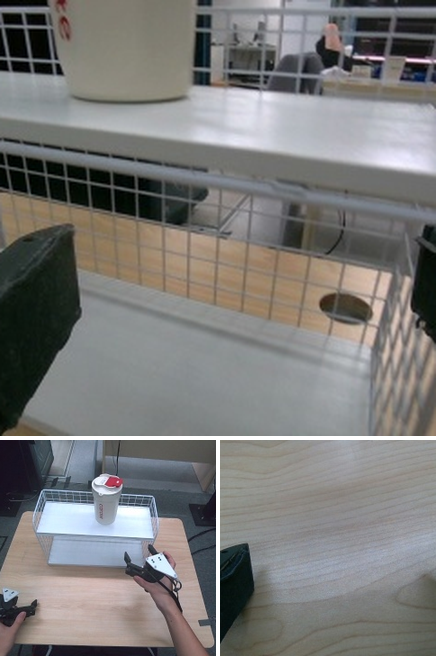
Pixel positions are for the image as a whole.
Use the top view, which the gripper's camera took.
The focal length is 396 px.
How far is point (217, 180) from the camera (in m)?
0.136
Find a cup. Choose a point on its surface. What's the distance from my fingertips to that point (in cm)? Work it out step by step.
Where the fingertips would meet: at (243, 240), depth ≈ 11.2 cm
Cup: at (124, 46), depth ≈ 18.4 cm
Ahead = object depth - fingertip depth = 18.4 - 11.2 = 7.2 cm
Right of the fingertips ≈ -5.0 cm
Down from the fingertips ≈ -8.7 cm
Straight-line distance = sqrt(ahead^2 + right^2 + down^2) = sqrt(7.2^2 + (-5.0)^2 + (-8.7)^2) = 12.4 cm
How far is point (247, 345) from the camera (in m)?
0.302
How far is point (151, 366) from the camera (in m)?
0.283
